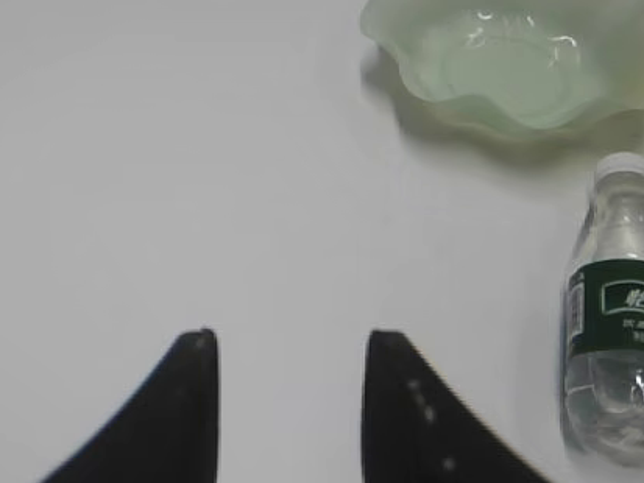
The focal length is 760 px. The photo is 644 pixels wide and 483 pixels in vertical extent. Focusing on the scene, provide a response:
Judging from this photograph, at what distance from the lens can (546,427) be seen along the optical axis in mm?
388

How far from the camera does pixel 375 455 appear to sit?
11.0 cm

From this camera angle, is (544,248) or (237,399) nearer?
(237,399)

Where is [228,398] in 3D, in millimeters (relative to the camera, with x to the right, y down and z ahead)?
(-46, 77, 385)

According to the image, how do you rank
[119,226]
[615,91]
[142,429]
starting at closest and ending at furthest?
[142,429] < [119,226] < [615,91]

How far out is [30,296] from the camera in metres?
0.41

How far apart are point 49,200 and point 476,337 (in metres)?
0.26

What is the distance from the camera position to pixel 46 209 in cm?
45.2

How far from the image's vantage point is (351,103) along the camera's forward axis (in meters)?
0.53

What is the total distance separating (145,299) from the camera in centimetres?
41.6

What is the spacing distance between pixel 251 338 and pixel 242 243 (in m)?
0.06

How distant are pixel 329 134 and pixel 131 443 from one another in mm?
433

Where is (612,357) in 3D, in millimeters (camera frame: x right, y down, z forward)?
(130, 52, 363)

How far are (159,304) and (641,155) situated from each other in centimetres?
32.5

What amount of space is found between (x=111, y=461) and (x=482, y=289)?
372 mm

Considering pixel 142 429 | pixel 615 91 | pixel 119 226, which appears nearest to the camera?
pixel 142 429

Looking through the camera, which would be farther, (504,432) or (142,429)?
(504,432)

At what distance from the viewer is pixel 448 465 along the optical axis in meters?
0.08

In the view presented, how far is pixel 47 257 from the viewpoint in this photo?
430 mm

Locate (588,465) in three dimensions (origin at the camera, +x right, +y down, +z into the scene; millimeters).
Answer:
(123, 103, 379)

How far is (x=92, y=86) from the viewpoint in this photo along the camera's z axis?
20.66 inches

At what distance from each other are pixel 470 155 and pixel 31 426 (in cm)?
30.7
